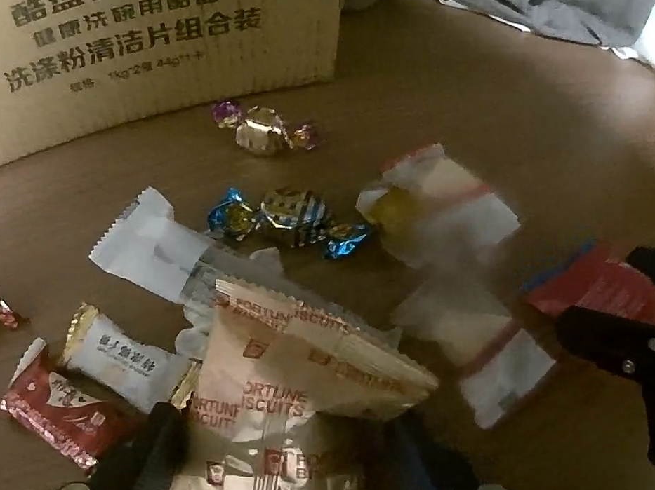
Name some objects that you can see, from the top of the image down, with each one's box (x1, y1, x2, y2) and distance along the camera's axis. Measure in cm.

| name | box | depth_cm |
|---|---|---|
| clear plastic wrapper | [357, 144, 520, 268] | 17.4 |
| white candy packet | [60, 304, 192, 414] | 13.5 |

